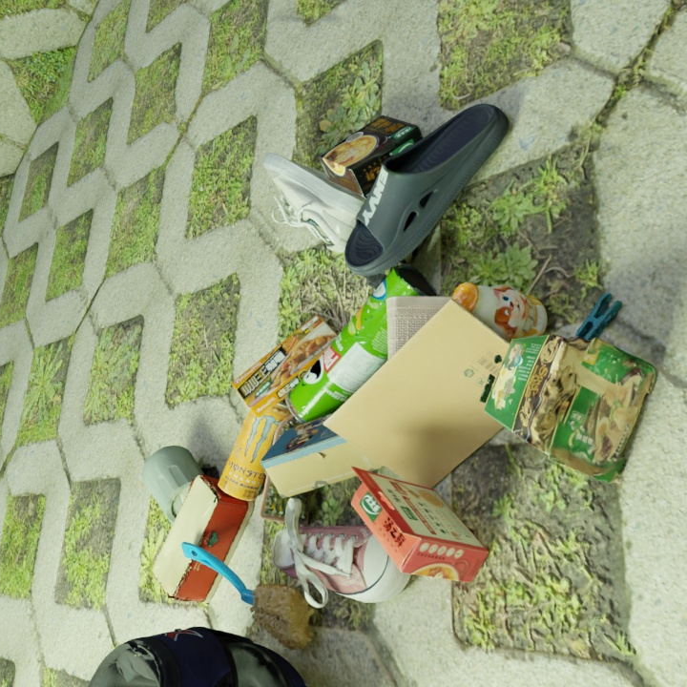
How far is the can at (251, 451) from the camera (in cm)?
122.1
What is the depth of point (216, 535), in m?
1.209
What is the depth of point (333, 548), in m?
0.979
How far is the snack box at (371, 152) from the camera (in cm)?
116.5
